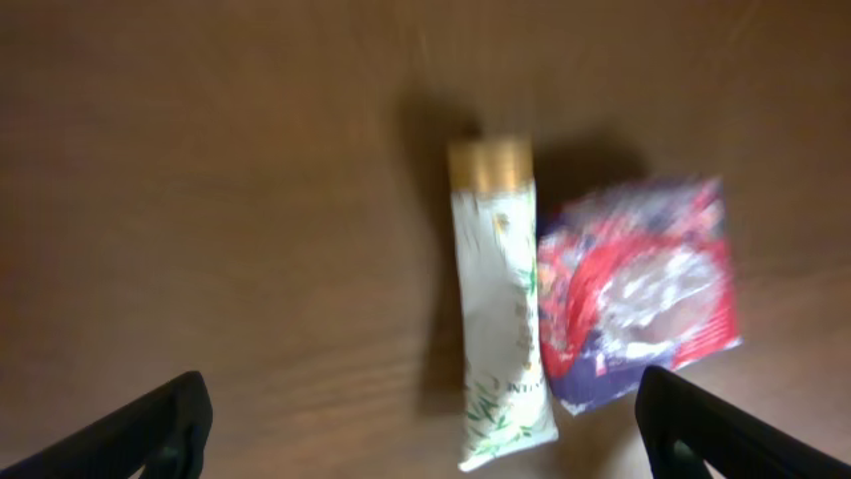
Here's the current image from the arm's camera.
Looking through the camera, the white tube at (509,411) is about 26.0 centimeters away.
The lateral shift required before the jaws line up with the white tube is 5.1 centimeters right.
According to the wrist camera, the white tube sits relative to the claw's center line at 13.5 centimeters down.
